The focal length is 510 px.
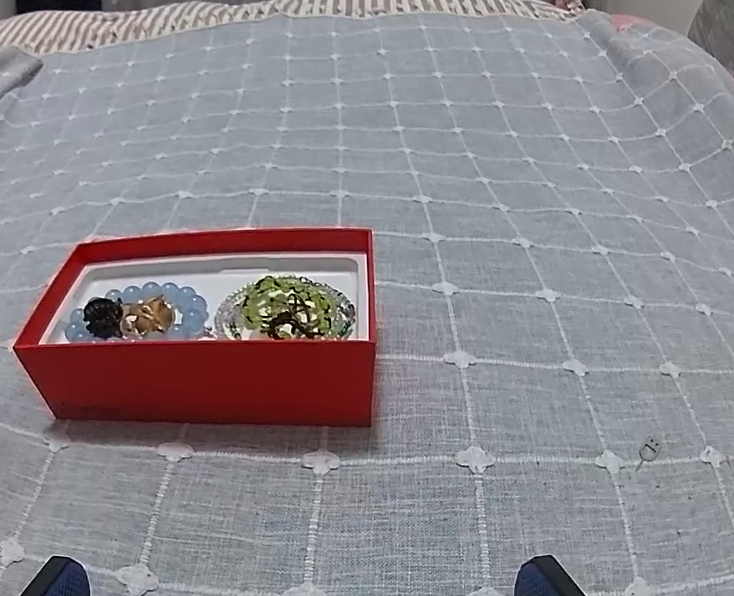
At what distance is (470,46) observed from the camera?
2.412 feet

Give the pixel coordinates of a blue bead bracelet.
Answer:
(188, 308)

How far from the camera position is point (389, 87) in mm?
696

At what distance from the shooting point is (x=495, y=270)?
0.37 meters

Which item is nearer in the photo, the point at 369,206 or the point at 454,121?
the point at 369,206

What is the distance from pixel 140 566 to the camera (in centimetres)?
17.7

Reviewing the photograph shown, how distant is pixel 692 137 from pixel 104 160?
2.422 ft

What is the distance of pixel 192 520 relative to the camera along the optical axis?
7.82 inches

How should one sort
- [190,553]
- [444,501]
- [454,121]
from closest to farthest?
1. [190,553]
2. [444,501]
3. [454,121]

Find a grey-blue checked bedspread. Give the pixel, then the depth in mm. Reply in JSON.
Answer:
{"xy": [571, 267], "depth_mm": 379}

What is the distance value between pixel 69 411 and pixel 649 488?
30.7 cm

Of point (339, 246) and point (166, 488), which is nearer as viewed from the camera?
point (166, 488)

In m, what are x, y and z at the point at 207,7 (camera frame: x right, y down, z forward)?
(-0.282, -0.588, 0.855)

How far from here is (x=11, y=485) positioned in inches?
7.94

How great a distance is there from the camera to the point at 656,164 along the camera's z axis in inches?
21.87

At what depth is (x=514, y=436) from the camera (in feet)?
0.79

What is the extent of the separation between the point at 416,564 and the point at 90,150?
0.68 meters

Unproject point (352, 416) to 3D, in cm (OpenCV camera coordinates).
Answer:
(-0.7, 5.7, 24.2)

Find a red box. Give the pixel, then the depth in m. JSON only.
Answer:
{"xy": [213, 380], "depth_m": 0.227}

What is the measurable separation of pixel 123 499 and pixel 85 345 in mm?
75
